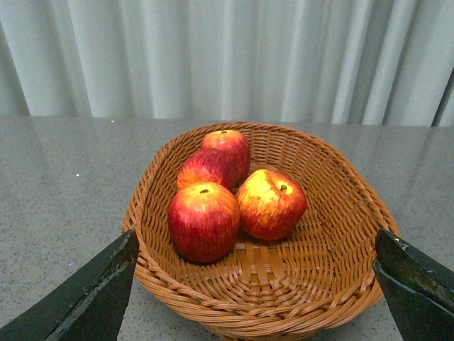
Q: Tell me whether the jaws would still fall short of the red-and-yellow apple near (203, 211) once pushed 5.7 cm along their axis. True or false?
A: True.
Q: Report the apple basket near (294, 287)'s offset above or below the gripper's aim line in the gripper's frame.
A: Go 13.4 cm down.
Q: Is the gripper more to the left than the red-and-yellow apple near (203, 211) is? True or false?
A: False.
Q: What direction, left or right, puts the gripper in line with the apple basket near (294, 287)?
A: Going by the photo, right.
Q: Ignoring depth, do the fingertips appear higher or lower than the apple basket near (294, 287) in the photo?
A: The fingertips are higher in the photo.
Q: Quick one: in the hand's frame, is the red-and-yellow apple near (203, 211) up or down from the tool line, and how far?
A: Shift 7.6 cm down.
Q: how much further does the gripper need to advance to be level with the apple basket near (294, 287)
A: Roughly 8.3 cm.
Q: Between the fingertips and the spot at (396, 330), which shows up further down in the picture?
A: The spot at (396, 330) is further down in the picture.
